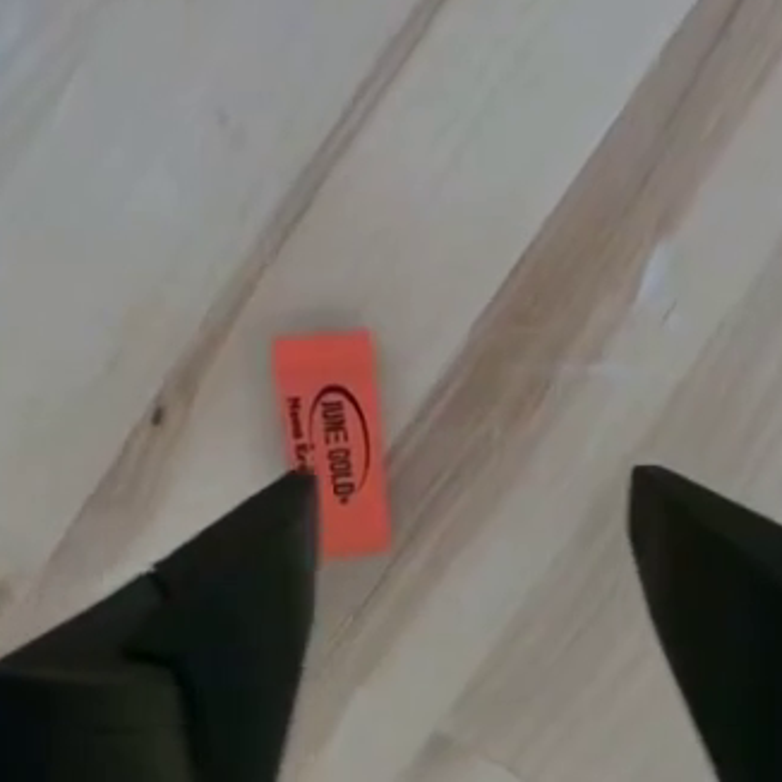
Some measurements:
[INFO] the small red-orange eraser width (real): 2.0 centimeters
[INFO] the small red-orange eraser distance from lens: 15.7 centimeters
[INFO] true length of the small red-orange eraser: 4.7 centimeters
